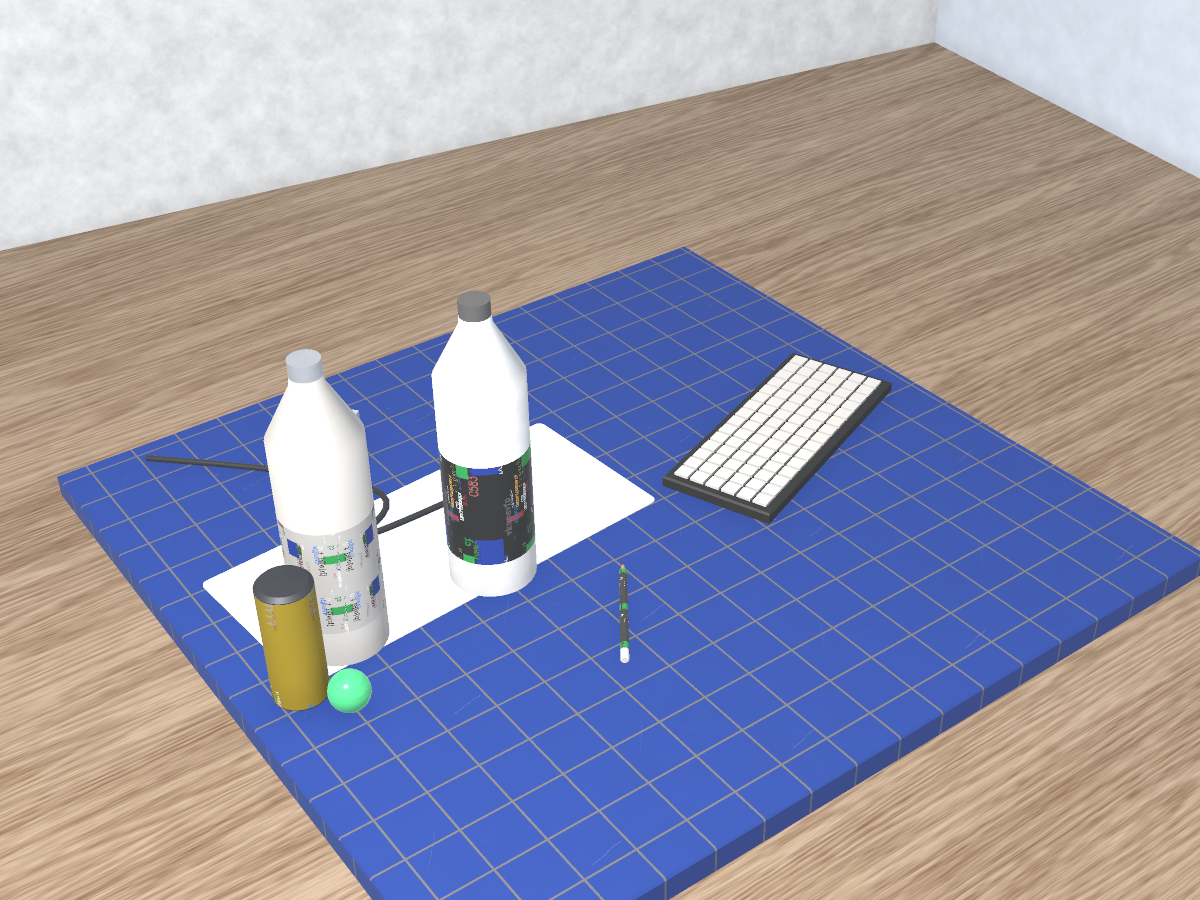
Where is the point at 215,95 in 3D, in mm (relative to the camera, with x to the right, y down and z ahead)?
(-898, -828, 3742)

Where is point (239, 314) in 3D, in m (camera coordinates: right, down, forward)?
(-0.772, -0.290, 3.429)

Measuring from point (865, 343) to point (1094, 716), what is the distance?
3.613ft

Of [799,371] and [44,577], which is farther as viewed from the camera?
[44,577]

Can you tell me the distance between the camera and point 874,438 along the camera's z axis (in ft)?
5.886

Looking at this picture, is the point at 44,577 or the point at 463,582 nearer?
the point at 463,582

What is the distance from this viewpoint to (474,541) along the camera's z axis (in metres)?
1.542

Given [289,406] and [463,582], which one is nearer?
[289,406]

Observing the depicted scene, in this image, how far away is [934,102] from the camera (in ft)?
14.103

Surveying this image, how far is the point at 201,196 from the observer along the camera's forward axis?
12.641 feet

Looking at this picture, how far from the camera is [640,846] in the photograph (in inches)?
51.81

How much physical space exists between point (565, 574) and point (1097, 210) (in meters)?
2.557

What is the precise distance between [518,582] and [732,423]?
35.1cm

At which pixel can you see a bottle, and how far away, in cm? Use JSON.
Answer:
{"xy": [328, 509], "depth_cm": 139.8}

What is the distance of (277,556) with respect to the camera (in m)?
1.638

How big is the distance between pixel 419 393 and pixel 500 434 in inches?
17.07

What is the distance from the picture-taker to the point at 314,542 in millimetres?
1417

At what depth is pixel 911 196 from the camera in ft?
12.584
